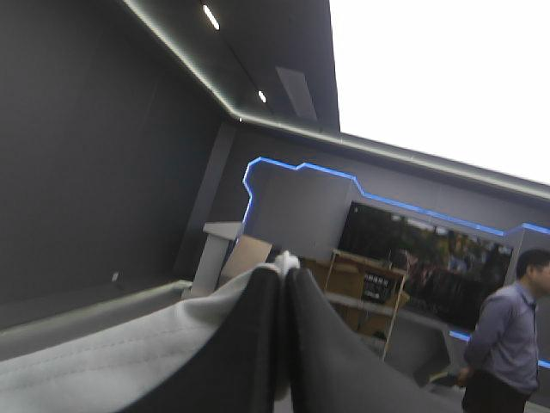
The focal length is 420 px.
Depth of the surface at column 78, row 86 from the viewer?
350 centimeters
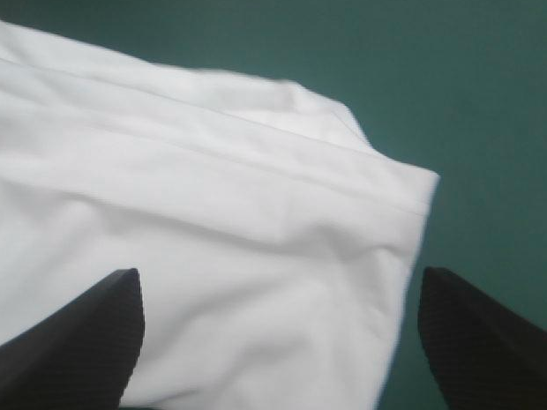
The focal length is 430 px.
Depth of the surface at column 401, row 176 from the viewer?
25 centimeters
